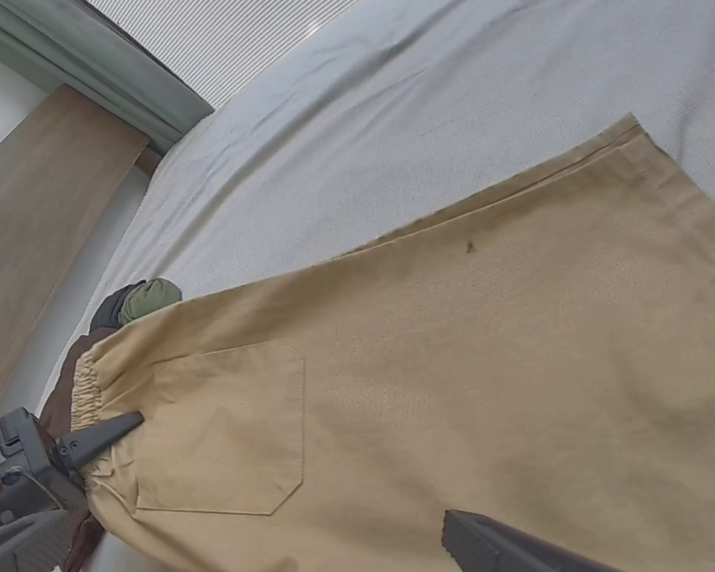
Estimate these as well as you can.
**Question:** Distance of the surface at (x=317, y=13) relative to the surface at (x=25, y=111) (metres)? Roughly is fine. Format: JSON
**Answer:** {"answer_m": 1.03}

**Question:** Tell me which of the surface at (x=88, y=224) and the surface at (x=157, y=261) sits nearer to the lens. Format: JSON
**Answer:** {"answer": "surface at (x=157, y=261)"}

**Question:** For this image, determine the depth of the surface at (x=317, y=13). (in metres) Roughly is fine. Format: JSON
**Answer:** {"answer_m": 1.07}

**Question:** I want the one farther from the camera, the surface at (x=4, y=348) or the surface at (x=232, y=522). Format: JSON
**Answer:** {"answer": "surface at (x=4, y=348)"}

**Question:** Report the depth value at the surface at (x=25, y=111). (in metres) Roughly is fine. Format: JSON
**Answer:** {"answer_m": 0.95}

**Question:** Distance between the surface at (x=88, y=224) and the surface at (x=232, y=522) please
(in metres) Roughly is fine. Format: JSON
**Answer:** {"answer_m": 1.12}

